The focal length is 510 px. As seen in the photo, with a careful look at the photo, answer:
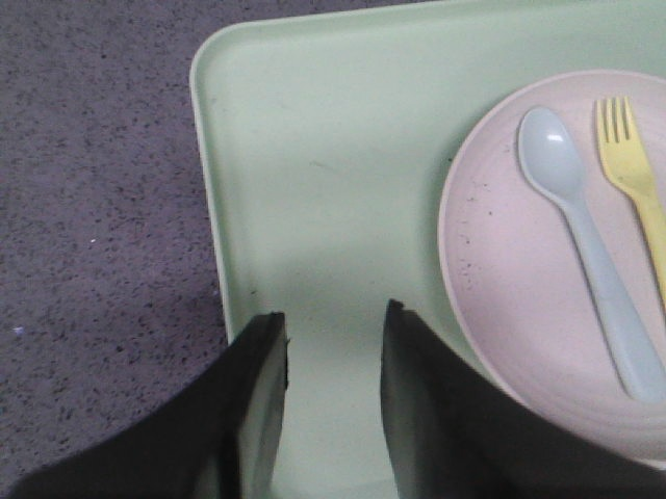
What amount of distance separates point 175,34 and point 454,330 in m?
0.228

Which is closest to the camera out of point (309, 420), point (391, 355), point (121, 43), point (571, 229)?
point (391, 355)

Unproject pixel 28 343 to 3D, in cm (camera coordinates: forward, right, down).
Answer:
(24.7, -14.7, 5.6)

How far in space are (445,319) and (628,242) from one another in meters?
0.110

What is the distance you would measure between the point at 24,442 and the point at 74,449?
0.076 feet

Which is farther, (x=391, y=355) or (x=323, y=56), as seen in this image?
(x=323, y=56)

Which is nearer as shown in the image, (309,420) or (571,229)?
(309,420)

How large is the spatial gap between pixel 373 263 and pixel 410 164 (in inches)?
2.39

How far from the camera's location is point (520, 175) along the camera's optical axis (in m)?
0.279

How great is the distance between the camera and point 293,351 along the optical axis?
0.835ft

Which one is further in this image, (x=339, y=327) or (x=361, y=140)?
(x=361, y=140)

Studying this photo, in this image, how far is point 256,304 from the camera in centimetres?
25.9

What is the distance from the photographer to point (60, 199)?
268mm

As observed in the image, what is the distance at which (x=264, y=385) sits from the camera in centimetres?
9.2

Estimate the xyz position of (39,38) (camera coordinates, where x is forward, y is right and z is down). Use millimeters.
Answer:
(291, -167, -106)

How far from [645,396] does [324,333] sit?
15.9 centimetres

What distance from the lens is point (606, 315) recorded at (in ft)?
0.856

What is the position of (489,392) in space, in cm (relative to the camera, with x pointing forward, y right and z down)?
(8.2, 2.5, 2.6)

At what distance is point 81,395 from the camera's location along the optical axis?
0.243 meters

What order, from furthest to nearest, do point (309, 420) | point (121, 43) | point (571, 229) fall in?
point (121, 43), point (571, 229), point (309, 420)

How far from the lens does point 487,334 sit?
25.4cm

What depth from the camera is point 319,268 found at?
0.874 feet

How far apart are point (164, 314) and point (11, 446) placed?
88mm
